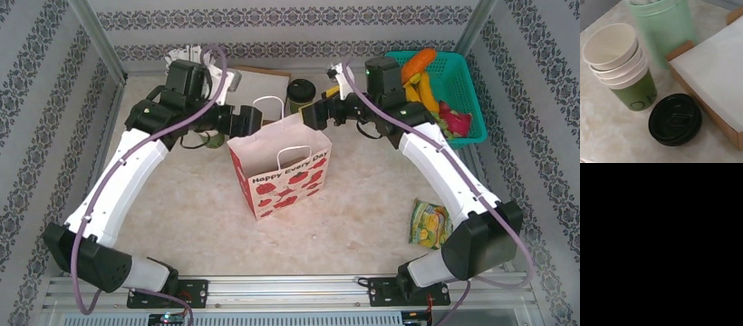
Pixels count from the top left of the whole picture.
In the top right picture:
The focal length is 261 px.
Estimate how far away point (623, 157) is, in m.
0.45
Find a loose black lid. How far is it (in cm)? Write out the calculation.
Location: (676, 119)
Edges: (651, 136), (697, 105)
Apparent size = √((697 - 651)² + (136 - 105)²) = 55 px
Real size ≈ 8.9 cm
Depth = focal length · real size / apparent size = 261 · 8.9 / 55 = 42.2 cm
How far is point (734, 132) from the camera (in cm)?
35.7
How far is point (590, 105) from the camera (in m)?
0.55
